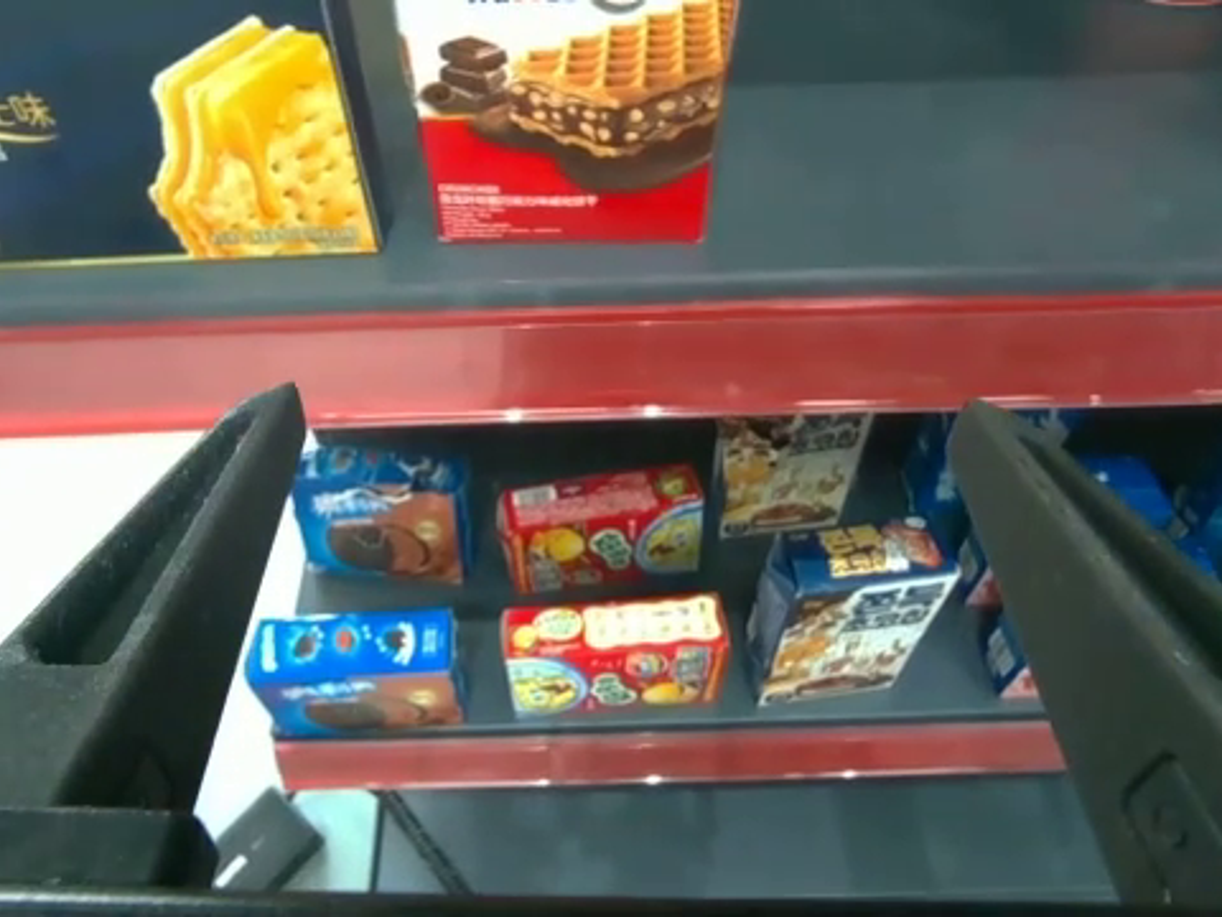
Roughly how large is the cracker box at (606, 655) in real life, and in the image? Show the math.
Actual span ≈ 13.3 cm
Edge pixels: (506, 663), (727, 647)
Span in the image = √((727 − 506)² + (663 − 647)²) = 222 px
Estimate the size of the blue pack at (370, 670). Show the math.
Actual span ≈ 12.3 cm
Edge pixels: (251, 682), (453, 662)
Span in the image = √((453 − 251)² + (682 − 662)²) = 203 px
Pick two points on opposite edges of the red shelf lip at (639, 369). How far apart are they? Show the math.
Actual span ≈ 3.7 cm
Edge pixels: (638, 305), (641, 417)
Span in the image = √((641 − 638)² + (417 − 305)²) = 112 px
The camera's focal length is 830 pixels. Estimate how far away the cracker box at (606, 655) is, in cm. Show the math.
Distance from the camera = focal length × actual span ÷ span in the image = 830 × 13.3 ÷ 222 = 49.7 cm
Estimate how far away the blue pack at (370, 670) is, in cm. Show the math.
Distance from the camera = focal length × actual span ÷ span in the image = 830 × 12.3 ÷ 203 = 50.3 cm
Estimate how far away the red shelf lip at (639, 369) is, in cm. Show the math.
Distance from the camera = focal length × actual span ÷ span in the image = 830 × 3.7 ÷ 112 = 27.4 cm
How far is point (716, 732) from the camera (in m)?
0.54
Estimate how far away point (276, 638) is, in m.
0.51
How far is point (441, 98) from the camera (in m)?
0.24
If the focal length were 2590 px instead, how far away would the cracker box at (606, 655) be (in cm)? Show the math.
Distance from the camera = focal length × actual span ÷ span in the image = 2590 × 13.3 ÷ 222 = 155.2 cm
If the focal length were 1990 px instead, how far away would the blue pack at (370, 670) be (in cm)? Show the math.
Distance from the camera = focal length × actual span ÷ span in the image = 1990 × 12.3 ÷ 203 = 120.6 cm
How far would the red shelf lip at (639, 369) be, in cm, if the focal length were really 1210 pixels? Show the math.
Distance from the camera = focal length × actual span ÷ span in the image = 1210 × 3.7 ÷ 112 = 40.0 cm
